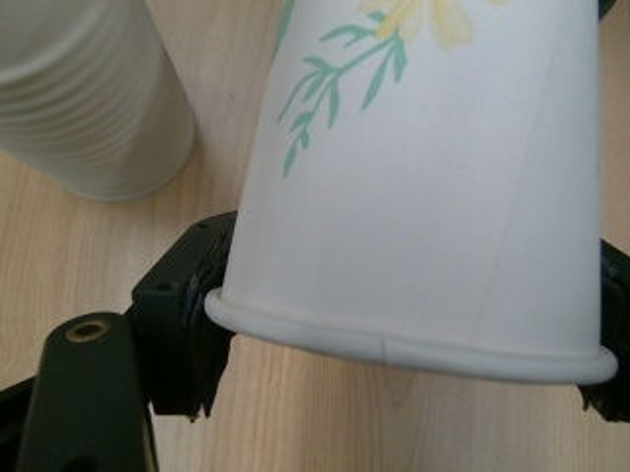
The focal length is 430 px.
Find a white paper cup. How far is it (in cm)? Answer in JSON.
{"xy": [416, 260], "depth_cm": 6.1}
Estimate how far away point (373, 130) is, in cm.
6.4
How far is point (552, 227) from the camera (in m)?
0.064
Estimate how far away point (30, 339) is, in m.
0.184
